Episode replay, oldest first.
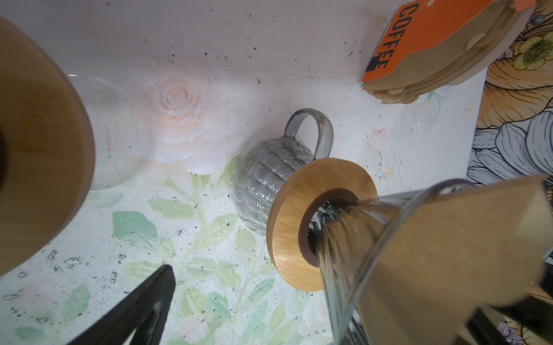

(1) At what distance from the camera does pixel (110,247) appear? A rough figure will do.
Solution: About 19 centimeters
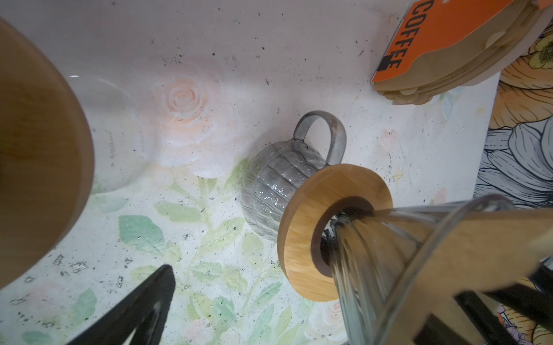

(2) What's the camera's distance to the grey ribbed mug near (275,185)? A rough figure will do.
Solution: About 17 centimeters
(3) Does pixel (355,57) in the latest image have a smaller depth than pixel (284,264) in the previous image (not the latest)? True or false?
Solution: False
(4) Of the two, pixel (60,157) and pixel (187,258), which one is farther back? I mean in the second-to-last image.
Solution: Pixel (187,258)
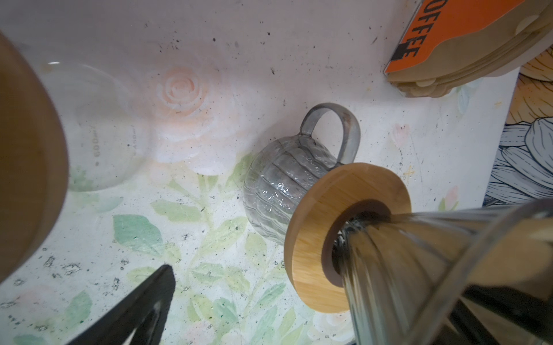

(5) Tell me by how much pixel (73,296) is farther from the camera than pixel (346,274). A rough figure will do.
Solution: About 6 centimeters
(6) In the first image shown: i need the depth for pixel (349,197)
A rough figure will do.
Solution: About 15 centimeters
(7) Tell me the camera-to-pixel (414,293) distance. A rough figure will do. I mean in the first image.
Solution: About 6 centimeters
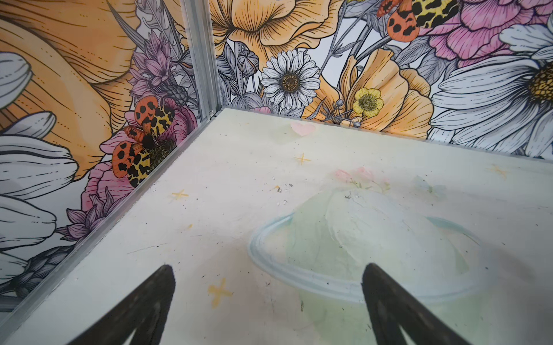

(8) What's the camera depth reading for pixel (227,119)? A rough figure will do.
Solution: About 42 centimeters
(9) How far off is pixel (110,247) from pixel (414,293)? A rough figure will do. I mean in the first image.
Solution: About 24 centimeters
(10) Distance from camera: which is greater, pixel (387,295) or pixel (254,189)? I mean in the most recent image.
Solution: Pixel (254,189)
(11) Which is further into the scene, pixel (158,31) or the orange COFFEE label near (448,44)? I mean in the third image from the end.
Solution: The orange COFFEE label near (448,44)
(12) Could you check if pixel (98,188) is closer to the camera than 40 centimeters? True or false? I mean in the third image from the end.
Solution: True
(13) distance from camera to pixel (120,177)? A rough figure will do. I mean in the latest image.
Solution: About 30 centimeters
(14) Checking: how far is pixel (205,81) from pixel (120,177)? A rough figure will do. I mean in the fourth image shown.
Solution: About 26 centimeters
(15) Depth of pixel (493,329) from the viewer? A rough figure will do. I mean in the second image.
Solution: About 10 centimeters
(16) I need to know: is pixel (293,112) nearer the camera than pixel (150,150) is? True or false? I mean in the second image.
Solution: False
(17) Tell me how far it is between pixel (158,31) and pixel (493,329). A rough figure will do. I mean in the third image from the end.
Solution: About 29 centimeters
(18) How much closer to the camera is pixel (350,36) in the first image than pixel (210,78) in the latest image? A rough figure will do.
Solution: 19 centimeters
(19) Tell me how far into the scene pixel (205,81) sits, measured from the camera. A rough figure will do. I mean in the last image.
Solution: About 45 centimeters
